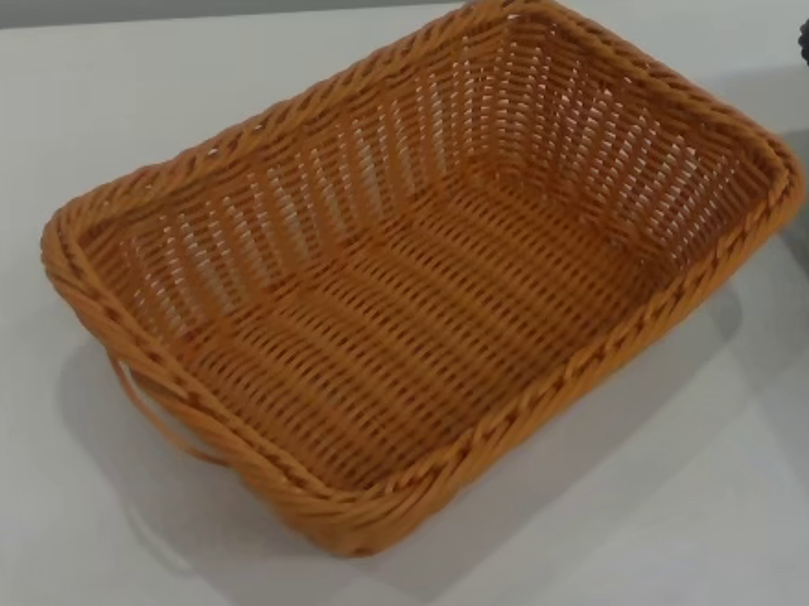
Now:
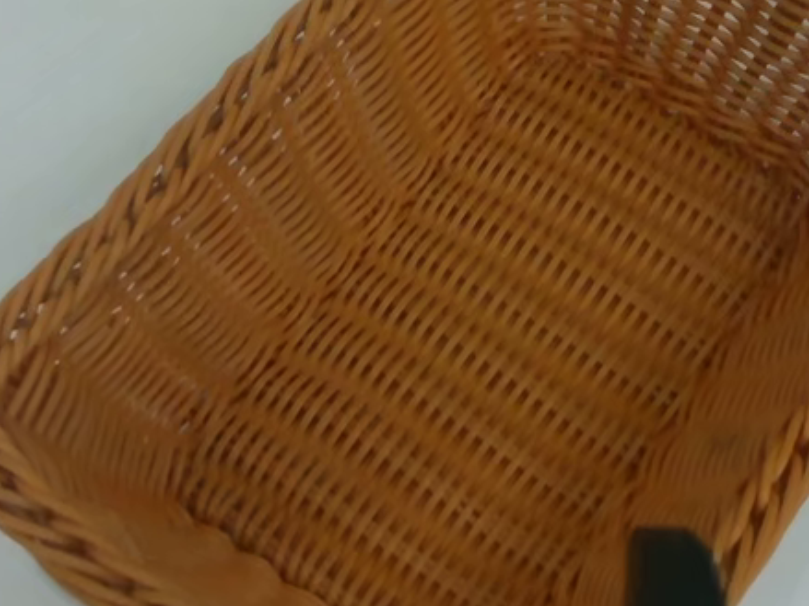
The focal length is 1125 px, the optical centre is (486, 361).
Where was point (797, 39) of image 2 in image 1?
[663, 168]
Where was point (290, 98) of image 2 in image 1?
[309, 132]
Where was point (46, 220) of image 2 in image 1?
hidden
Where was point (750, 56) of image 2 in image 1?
[634, 180]
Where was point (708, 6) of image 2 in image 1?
[609, 145]
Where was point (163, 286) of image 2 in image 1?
[199, 226]
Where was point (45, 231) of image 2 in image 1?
hidden
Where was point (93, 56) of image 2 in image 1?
[187, 122]
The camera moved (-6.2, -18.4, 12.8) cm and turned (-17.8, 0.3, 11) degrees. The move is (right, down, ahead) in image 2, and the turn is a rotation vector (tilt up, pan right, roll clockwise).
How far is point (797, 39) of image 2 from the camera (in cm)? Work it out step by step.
Match in image 1: (663, 168)
Lens distortion: small
Without the rotation = (663, 168) rotated by (17.8, -0.3, -11) degrees = (596, -258)
Parallax in y = -258 - 39 = -297 px
Pixels from centre = -258 - 361 = -619 px
Depth = (focal length × move down - pixels from centre × move ahead) / parallax = (1125 × (-18.4) - (-619) × 12.8) / (-297) = (-20700 - (-7923.2)) / (-297) = -12776.8 / (-297) = 43.0 cm
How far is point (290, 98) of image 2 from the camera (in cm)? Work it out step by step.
Match in image 1: (309, 132)
Lens distortion: small
Without the rotation = (309, 132) rotated by (17.8, -0.3, -11) degrees = (200, -223)
Parallax in y = -223 - 98 = -321 px
Pixels from centre = -223 - 361 = -584 px
Depth = (focal length × move down - pixels from centre × move ahead) / parallax = (1125 × (-18.4) - (-584) × 12.8) / (-321) = (-20700 - (-7475.2)) / (-321) = -13224.8 / (-321) = 41.2 cm
